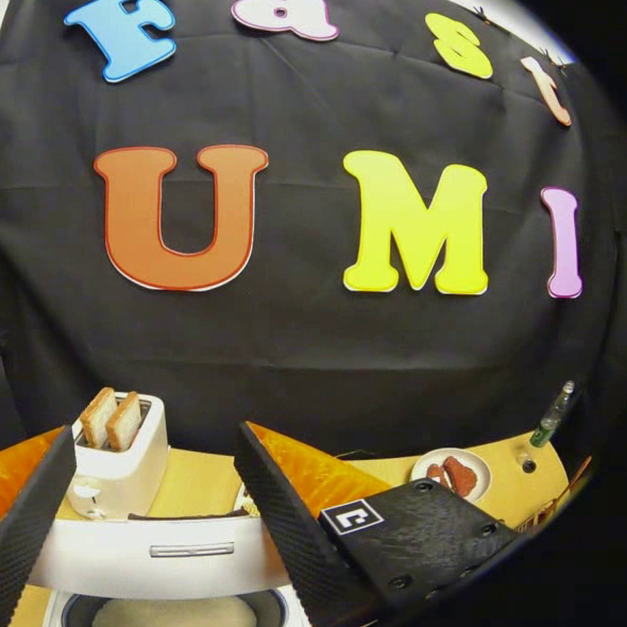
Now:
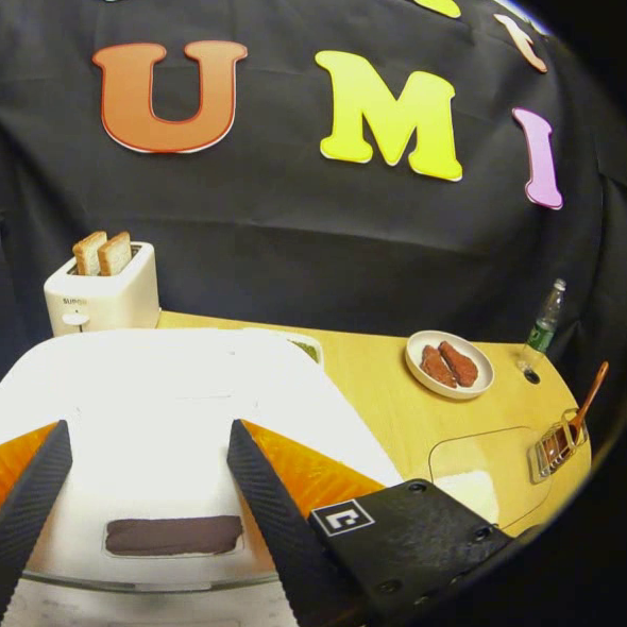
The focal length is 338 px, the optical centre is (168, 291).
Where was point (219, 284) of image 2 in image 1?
[230, 420]
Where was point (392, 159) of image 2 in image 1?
[418, 283]
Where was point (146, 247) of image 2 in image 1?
[155, 403]
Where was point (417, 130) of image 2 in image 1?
[446, 242]
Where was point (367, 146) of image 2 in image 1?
[393, 271]
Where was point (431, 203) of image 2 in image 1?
[453, 321]
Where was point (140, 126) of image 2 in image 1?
[149, 258]
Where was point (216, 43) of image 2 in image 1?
[233, 148]
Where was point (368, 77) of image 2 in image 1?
[399, 182]
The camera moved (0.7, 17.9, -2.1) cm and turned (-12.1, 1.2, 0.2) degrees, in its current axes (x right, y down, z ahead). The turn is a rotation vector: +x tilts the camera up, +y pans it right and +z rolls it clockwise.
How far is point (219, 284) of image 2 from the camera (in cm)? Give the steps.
In image 1: (230, 420)
Lens distortion: too large to triangulate
Estimated depth: about 72.8 cm
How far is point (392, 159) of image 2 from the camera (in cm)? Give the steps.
In image 1: (418, 283)
Lens distortion: too large to triangulate
Estimated depth: about 53.7 cm
